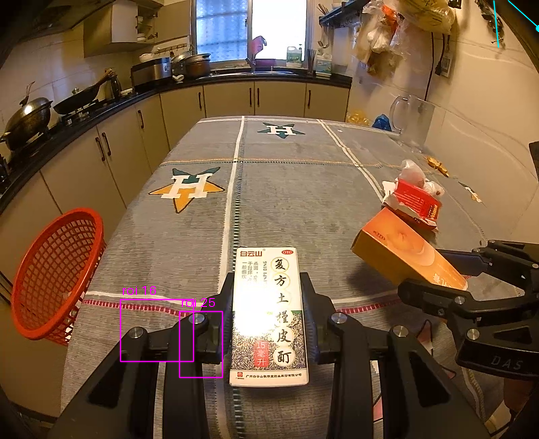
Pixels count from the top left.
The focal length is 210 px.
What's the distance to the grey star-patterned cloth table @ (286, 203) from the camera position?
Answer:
24.1 cm
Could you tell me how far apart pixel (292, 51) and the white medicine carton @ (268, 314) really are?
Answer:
212.5 cm
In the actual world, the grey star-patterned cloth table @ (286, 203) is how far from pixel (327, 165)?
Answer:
12.7 cm
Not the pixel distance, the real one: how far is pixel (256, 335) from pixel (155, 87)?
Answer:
170.3 cm
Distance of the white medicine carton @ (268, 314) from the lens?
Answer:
9.3 cm
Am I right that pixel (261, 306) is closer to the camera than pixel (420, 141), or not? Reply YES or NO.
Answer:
YES
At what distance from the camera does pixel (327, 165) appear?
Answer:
31.7 cm
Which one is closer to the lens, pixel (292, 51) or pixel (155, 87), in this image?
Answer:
pixel (155, 87)
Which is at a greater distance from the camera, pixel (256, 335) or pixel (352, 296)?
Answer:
pixel (352, 296)
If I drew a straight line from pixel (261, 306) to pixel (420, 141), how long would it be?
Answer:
60.4 cm
